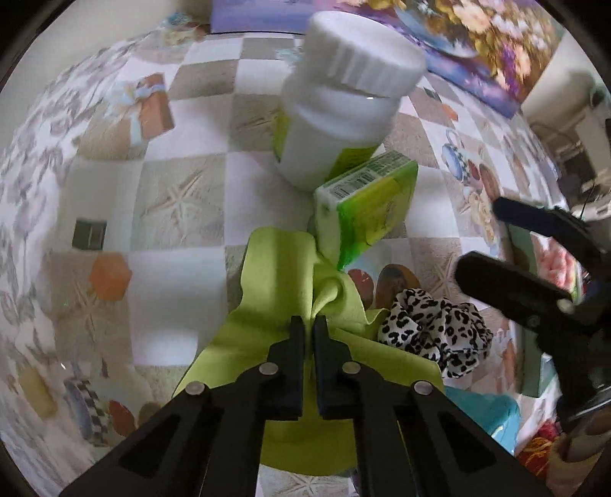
In this image, the depth of the black-and-white leopard scrunchie at pixel (431,328) is roughly 11.2 centimeters.
Going straight from the white bottle at pixel (343,99) to the green tissue pack at pixel (367,206) covers 4.7 centimeters.
From the camera's viewpoint, the closer of point (333,393) and the green tissue pack at pixel (367,206) is point (333,393).
The checked tablecloth at pixel (175,198) is at a depth of 12.7 centimeters.
Out of the white bottle at pixel (343,99) and the lime green cloth at pixel (275,275), the one further from the camera is the lime green cloth.
